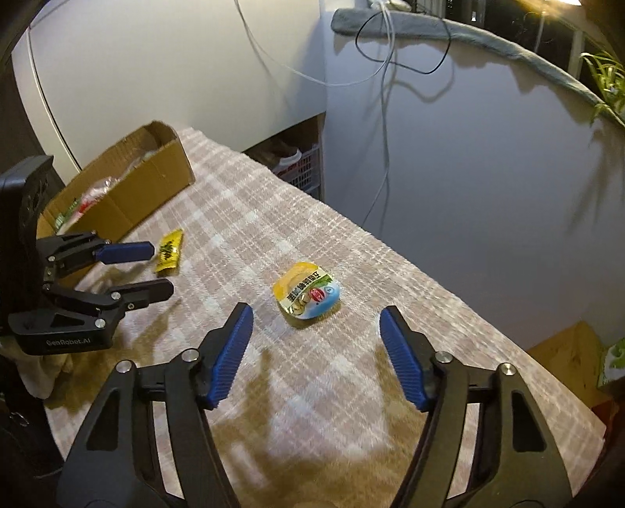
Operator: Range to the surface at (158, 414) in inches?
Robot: 4.5 inches.
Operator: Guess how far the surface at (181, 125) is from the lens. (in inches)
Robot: 14.8 inches.
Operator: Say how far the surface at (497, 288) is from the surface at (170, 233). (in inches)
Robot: 29.1 inches.
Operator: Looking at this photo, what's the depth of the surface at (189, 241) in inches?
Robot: 8.1 inches.
